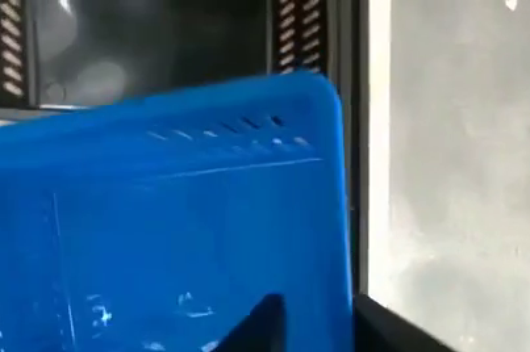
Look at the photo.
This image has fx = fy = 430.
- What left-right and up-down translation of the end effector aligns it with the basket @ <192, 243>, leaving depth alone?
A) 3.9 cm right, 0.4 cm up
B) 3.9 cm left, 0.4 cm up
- B) 3.9 cm left, 0.4 cm up
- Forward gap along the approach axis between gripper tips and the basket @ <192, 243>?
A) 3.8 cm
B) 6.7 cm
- A) 3.8 cm
